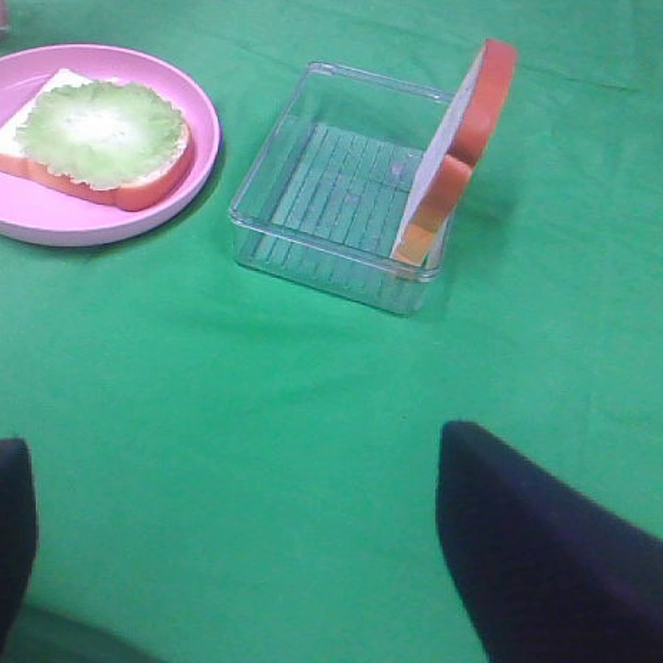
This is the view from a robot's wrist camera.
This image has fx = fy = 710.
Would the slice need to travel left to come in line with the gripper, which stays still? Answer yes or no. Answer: No.
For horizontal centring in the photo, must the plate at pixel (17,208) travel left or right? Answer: right
